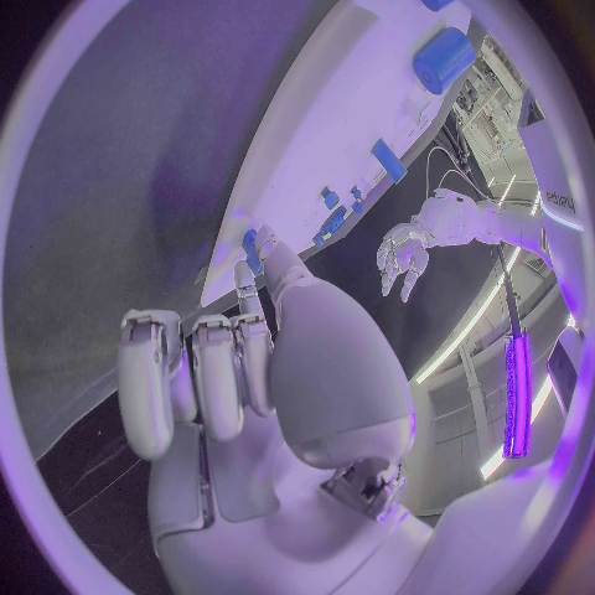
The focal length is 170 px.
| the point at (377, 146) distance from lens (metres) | 0.117 |
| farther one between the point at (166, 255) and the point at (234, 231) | point at (234, 231) |
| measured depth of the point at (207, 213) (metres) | 0.086 |
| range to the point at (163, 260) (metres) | 0.082 |
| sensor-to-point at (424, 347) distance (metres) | 1.045 |
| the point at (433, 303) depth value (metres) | 0.974 |
